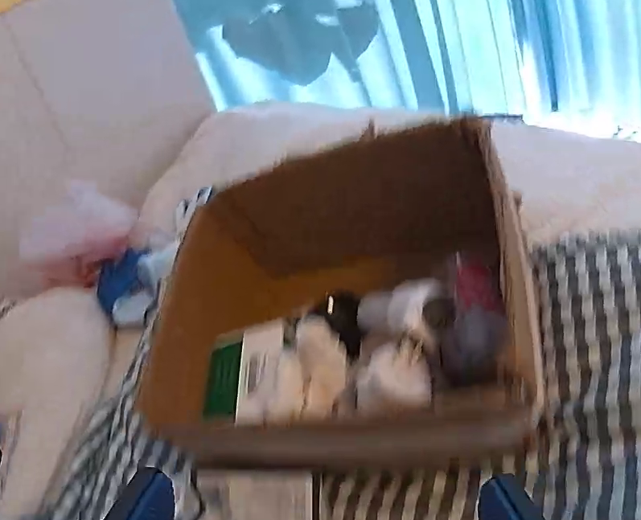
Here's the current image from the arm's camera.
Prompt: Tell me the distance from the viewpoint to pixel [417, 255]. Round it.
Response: 47 cm from the camera.

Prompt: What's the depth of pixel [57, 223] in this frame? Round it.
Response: Around 69 cm.

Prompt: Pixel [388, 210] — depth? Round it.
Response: Maybe 44 cm.

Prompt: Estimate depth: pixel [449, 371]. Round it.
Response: The camera is 34 cm from pixel [449, 371].

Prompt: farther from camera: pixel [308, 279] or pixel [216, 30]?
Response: Looks like pixel [216, 30].

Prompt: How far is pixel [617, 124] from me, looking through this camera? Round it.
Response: Roughly 173 cm.

